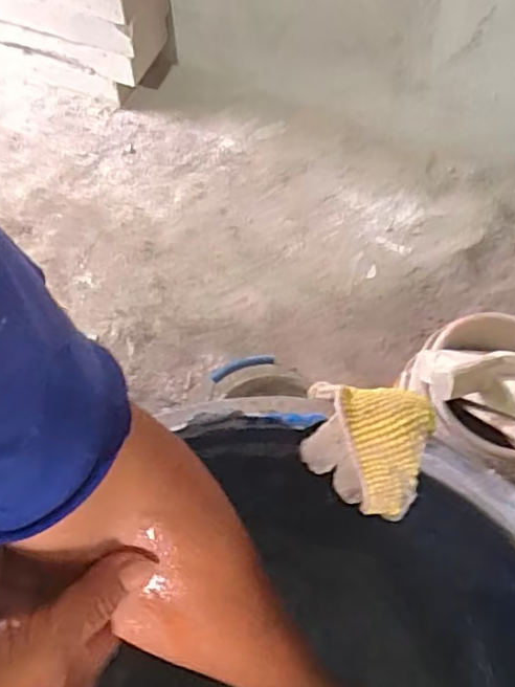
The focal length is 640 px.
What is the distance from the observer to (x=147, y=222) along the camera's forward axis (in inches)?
63.98

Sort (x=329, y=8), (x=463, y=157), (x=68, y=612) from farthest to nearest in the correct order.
(x=463, y=157), (x=329, y=8), (x=68, y=612)

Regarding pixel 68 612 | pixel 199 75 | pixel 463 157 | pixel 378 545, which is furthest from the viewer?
pixel 199 75

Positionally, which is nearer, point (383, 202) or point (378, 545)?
point (378, 545)

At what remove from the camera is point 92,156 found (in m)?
1.722

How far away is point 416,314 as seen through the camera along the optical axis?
1.492m

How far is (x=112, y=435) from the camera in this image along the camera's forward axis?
276 millimetres

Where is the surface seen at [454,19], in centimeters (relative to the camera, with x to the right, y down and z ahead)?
(43.0, -71.4, 141.2)

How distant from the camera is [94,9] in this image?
148.5cm

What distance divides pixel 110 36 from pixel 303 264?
2.481 ft

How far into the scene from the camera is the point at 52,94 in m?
1.780

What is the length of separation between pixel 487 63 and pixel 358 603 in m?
1.323

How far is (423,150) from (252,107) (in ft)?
1.690

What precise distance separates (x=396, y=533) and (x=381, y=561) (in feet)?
0.090

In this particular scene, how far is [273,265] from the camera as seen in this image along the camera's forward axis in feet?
5.206

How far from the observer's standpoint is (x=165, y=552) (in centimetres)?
31.3

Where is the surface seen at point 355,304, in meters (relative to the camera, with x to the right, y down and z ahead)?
(0.227, -0.095, 1.530)

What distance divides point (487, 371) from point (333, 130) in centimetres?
104.1

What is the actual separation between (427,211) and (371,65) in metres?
0.393

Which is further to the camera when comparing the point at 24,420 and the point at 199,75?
the point at 199,75

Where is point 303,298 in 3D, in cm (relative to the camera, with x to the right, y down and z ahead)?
(10.6, -10.9, 154.1)

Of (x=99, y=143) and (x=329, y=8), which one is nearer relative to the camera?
(x=329, y=8)

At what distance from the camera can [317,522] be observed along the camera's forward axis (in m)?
0.589
